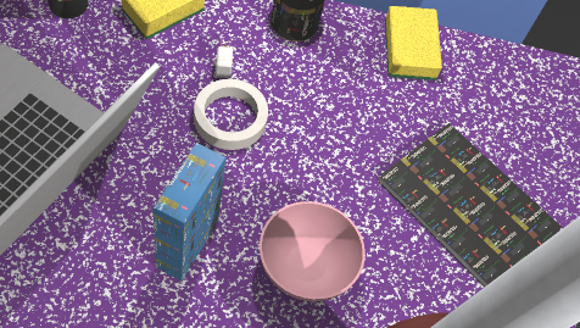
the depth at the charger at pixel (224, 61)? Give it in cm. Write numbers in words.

one hundred nineteen centimetres

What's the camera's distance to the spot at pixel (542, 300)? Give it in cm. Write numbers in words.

sixty-five centimetres

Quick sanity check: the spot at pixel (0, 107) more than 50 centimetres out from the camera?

yes

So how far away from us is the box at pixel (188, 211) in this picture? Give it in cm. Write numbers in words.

ninety-one centimetres

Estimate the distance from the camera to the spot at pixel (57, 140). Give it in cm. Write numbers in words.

one hundred eleven centimetres

